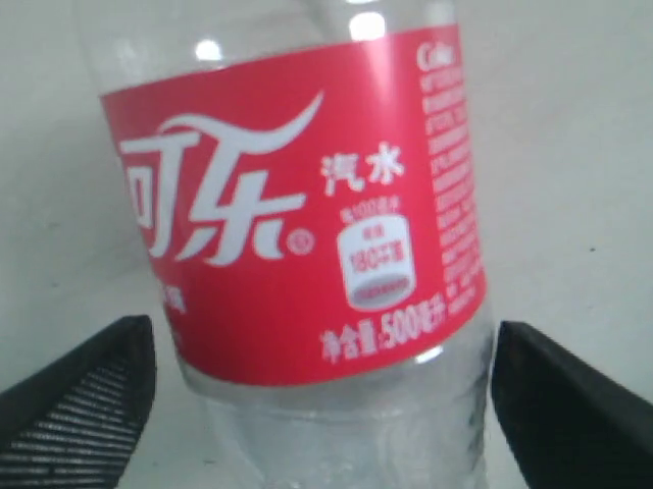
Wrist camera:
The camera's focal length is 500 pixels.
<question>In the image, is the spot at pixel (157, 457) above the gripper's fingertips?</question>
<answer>no</answer>
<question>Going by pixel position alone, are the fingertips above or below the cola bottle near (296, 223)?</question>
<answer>below</answer>
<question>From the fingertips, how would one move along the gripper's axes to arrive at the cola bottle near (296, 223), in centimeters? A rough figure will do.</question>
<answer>1 left, then 5 up, then 4 back</answer>
